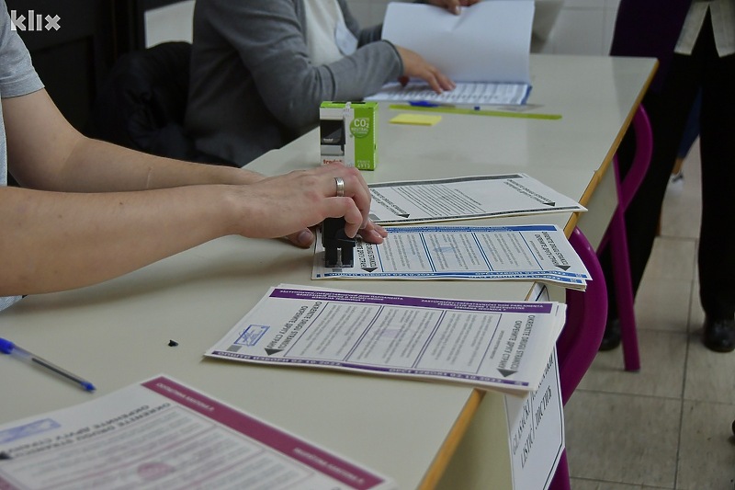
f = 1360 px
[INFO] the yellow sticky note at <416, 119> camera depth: 198.4 centimetres
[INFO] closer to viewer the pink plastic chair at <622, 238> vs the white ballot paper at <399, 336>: the white ballot paper
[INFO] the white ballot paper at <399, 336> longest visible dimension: 30.3 centimetres
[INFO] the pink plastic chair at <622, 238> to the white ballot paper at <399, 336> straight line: 112.9 centimetres
